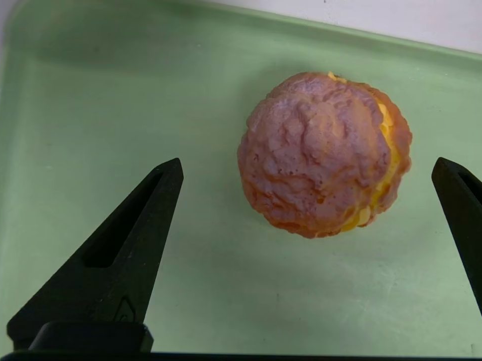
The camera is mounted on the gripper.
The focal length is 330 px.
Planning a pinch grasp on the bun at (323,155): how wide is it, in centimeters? Probably around 7.0 cm.
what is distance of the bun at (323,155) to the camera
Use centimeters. It's 11.7 cm away.
